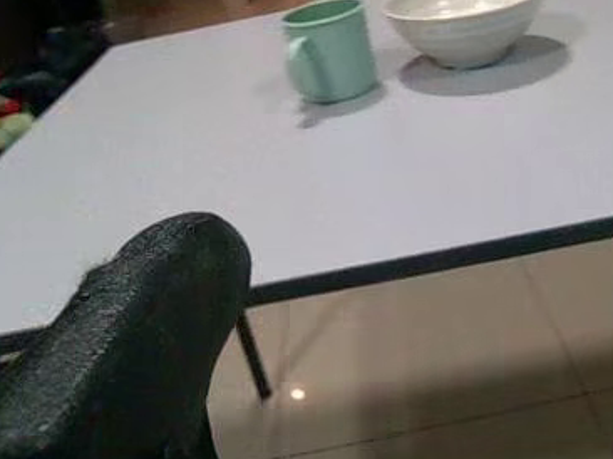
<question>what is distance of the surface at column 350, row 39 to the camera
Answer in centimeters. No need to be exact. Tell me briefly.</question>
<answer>Maybe 57 cm.</answer>
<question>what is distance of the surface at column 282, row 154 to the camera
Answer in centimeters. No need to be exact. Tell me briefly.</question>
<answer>Maybe 53 cm.</answer>
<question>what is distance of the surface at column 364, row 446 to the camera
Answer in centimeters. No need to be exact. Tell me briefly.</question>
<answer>Maybe 106 cm.</answer>
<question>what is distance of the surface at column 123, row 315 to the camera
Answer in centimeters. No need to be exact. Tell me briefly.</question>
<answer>Maybe 7 cm.</answer>
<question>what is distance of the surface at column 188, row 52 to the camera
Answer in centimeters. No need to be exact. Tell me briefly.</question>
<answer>Maybe 88 cm.</answer>
